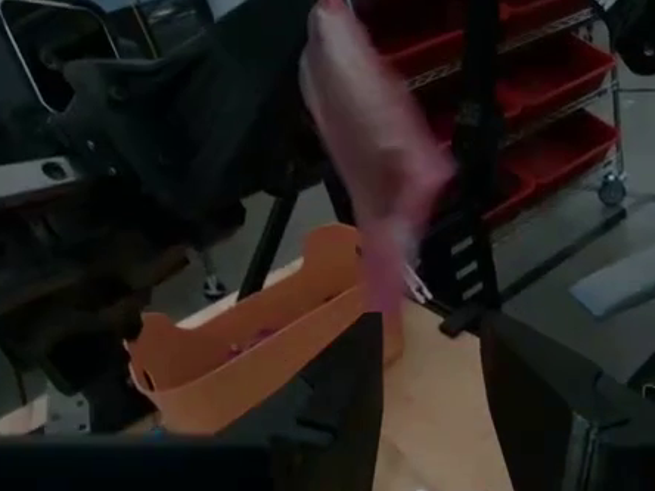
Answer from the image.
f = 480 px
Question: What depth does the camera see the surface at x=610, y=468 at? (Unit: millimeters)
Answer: about 52 millimeters

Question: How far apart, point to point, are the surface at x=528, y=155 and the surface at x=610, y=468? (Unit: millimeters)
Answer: about 2171 millimeters

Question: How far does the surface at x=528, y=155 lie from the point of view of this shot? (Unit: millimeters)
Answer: about 2005 millimeters

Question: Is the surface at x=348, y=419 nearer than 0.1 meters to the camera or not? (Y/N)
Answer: Y

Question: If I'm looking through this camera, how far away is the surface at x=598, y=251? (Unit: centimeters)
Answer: about 200.7 centimeters

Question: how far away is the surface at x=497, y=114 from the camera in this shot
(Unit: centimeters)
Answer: about 72.0 centimeters

